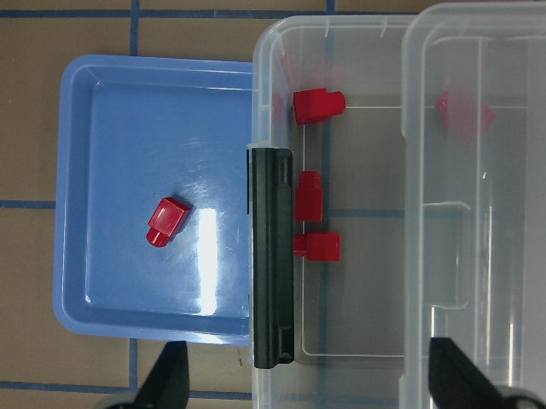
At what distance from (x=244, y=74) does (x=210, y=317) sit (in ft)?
0.963

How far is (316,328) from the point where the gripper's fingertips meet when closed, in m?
0.337

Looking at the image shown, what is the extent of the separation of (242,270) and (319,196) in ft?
0.441

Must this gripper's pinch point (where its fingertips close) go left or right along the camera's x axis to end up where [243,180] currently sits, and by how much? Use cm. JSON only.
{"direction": "left", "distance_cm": 5.1}

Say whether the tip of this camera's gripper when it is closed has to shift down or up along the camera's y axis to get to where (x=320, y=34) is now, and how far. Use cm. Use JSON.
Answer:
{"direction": "up", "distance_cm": 19.5}

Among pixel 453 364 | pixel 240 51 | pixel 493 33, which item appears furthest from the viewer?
pixel 240 51

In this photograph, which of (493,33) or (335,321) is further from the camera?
(335,321)

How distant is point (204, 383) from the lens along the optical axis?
1.621 feet

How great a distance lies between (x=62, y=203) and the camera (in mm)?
462

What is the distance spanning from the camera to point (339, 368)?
485mm

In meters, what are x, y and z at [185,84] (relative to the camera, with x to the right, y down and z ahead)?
(-0.107, -0.146, 0.474)

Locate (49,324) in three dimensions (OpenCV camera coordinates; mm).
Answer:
(-287, 150, 500)

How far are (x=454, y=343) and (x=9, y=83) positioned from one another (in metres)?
0.563

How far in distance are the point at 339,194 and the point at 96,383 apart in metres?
0.387

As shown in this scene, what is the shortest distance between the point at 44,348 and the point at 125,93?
0.339 meters

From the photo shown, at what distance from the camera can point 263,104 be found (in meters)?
0.311

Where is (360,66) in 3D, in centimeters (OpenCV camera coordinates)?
(8.2, -13.5, 38.1)

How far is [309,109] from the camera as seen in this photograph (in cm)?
44.0

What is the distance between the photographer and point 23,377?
1.657 feet

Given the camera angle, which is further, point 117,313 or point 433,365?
point 117,313

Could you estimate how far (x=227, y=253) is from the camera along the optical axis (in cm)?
48.5

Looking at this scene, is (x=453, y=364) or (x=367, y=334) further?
(x=367, y=334)

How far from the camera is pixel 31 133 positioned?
19.29 inches

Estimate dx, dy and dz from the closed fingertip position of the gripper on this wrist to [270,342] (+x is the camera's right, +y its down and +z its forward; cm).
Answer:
(-1.7, 4.9, 14.8)

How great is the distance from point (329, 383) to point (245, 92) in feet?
1.217

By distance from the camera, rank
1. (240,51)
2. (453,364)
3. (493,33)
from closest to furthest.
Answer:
(453,364) → (493,33) → (240,51)

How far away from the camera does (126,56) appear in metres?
0.456
